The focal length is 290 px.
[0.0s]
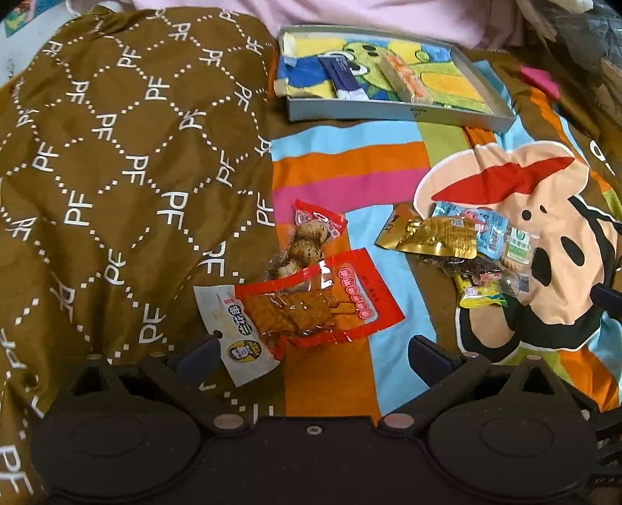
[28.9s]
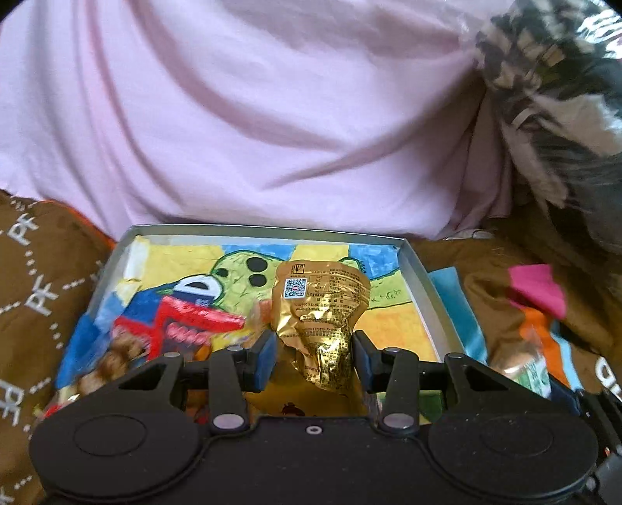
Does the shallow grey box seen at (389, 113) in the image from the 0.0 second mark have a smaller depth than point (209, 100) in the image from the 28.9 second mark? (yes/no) no
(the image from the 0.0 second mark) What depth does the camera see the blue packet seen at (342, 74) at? 14.0 inches
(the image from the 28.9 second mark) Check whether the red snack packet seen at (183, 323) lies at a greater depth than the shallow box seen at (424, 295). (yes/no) no
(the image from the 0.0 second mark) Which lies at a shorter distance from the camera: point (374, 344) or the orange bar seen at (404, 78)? point (374, 344)
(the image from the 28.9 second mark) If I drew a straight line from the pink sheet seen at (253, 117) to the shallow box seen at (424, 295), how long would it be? 11.2 inches
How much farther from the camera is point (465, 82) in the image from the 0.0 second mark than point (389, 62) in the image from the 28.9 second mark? 3.2 inches
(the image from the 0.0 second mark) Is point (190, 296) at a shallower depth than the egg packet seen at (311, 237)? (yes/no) yes
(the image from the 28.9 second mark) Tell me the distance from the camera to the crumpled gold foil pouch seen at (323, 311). 6.1 inches
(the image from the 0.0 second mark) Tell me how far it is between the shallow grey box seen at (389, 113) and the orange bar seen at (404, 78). 3.0 inches
